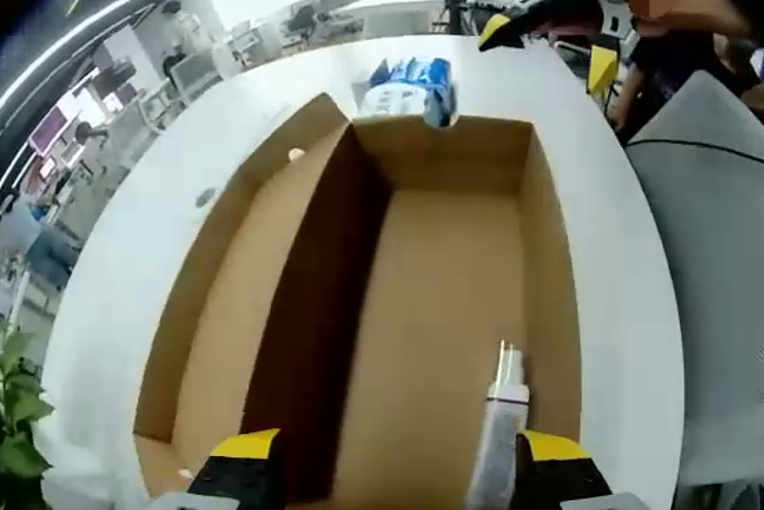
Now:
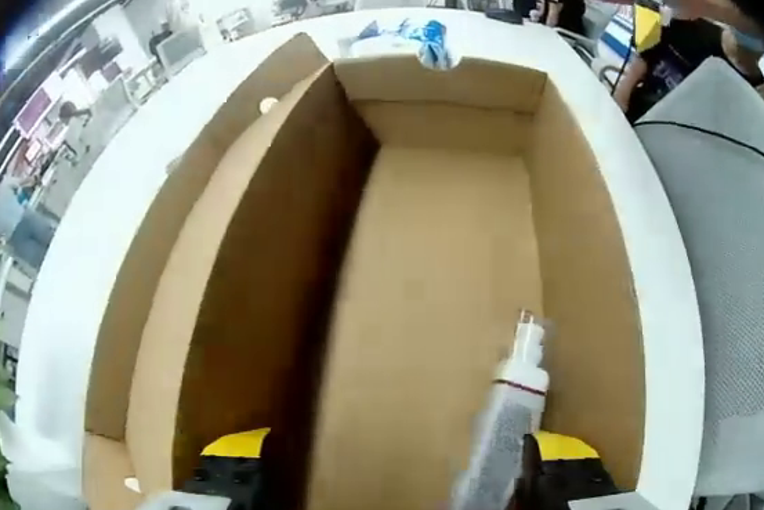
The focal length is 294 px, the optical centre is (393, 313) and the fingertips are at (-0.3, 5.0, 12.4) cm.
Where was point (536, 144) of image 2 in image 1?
[525, 187]
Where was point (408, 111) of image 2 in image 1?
[416, 158]
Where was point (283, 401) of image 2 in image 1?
[320, 403]
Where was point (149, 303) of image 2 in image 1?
[196, 324]
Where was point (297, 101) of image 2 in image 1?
[326, 162]
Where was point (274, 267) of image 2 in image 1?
[315, 300]
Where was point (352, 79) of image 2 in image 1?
[369, 137]
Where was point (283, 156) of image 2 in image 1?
[318, 208]
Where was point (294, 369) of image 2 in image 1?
[328, 377]
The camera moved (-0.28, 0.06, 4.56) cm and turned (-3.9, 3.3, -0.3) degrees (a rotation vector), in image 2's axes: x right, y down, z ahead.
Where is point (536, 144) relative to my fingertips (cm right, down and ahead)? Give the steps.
Match in image 1: (525, 187)
Lens distortion: too large to triangulate
Depth ≈ 17.0 cm
Right of the camera ≈ 10.5 cm
Down from the camera ≈ -12.4 cm
Offset = (right, down, depth) − fingertips = (10.5, -12.4, 17.0) − (-0.3, 5.0, 12.4) = (10.8, -17.4, 4.6) cm
Is that point where the fingertips would close? no
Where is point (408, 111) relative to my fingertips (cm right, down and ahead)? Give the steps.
Match in image 1: (416, 158)
Lens distortion: too large to triangulate
Depth ≈ 18.5 cm
Right of the camera ≈ 1.1 cm
Down from the camera ≈ -15.4 cm
Offset = (right, down, depth) − fingertips = (1.1, -15.4, 18.5) − (-0.3, 5.0, 12.4) = (1.4, -20.4, 6.1) cm
Is that point where the fingertips would close? no
